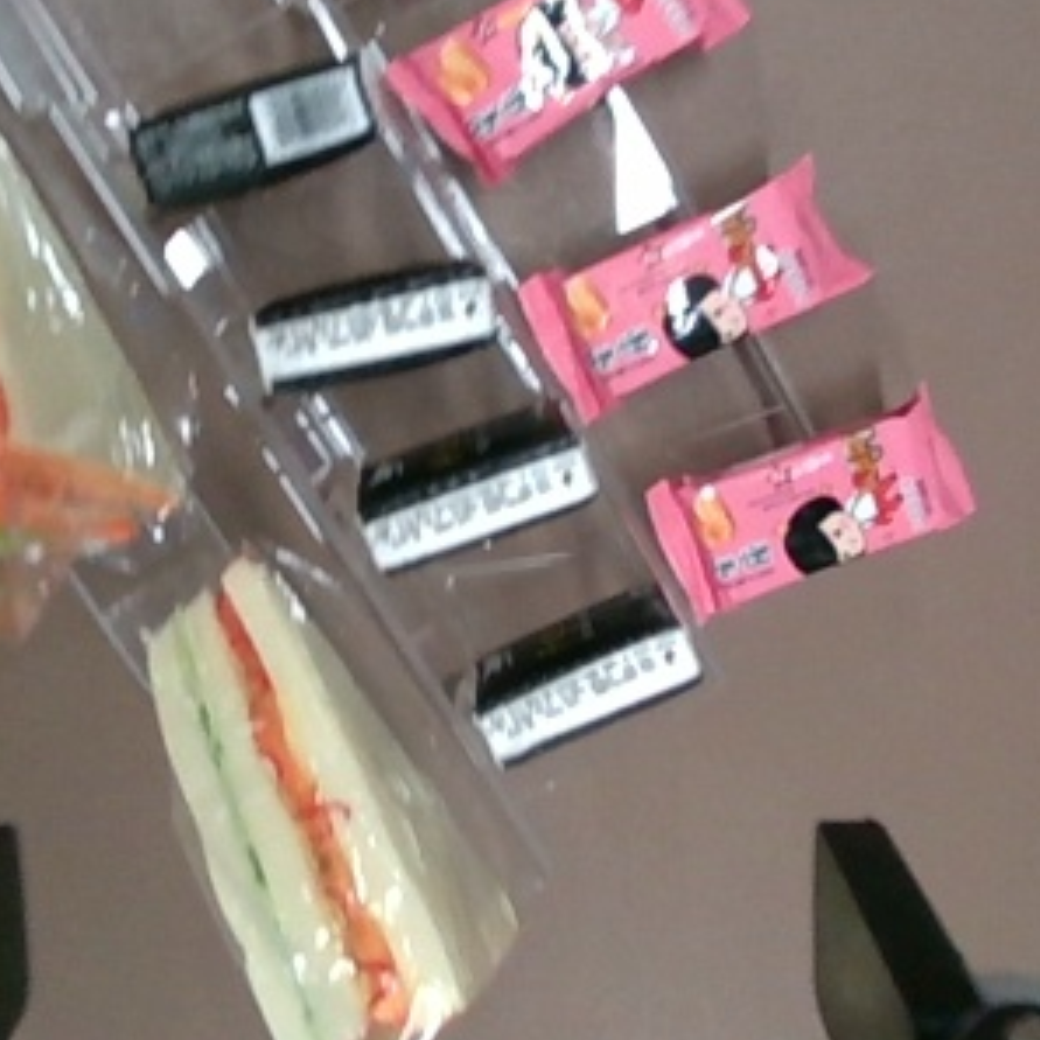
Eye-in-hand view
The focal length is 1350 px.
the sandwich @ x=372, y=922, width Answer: About 6.3 cm
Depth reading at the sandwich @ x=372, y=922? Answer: About 33.7 cm
